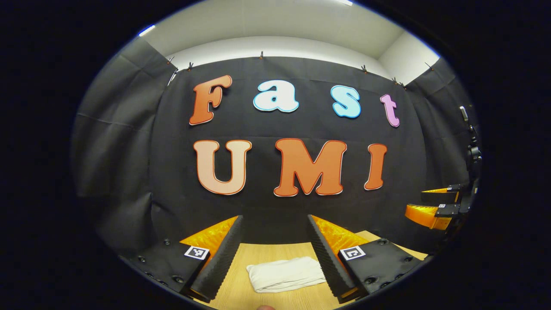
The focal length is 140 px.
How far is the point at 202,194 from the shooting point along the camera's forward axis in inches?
25.92

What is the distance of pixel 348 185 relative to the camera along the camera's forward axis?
2.187ft

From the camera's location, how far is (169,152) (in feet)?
2.070

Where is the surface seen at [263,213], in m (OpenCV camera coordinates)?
(-0.059, 0.330, 0.673)

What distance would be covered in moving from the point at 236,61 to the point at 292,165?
83.9 centimetres

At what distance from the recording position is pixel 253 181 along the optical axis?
662 millimetres

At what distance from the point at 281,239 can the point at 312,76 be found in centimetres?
110.6

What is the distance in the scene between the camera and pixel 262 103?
2.148 ft

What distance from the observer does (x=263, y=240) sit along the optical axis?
2.229 ft

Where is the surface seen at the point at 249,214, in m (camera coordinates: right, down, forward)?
(-0.137, 0.338, 0.671)

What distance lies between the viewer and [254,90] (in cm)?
66.7

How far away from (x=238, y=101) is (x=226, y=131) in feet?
0.654

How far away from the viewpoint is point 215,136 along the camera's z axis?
2.156 feet

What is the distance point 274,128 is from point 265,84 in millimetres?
301

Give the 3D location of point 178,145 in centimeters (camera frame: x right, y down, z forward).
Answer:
(-54.8, -8.7, 64.7)

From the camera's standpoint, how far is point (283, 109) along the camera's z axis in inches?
25.87

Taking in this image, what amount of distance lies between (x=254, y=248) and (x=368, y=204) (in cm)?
76.0

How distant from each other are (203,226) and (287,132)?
0.779 m
